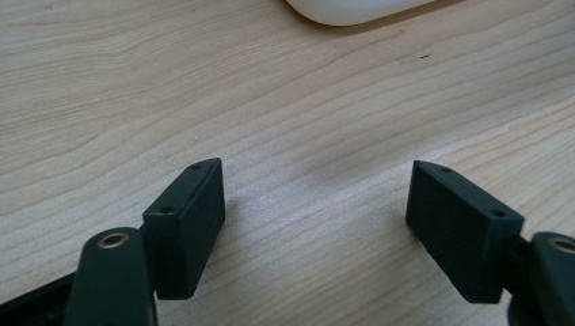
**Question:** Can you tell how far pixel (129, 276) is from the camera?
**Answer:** 53mm from the camera.

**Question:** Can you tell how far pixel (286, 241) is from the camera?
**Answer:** 102mm from the camera.

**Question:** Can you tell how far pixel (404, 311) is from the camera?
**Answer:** 92mm from the camera.

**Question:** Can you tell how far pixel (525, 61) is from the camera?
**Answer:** 146mm from the camera.

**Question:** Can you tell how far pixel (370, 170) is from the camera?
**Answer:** 116mm from the camera.

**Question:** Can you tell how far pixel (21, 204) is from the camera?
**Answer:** 108mm from the camera.

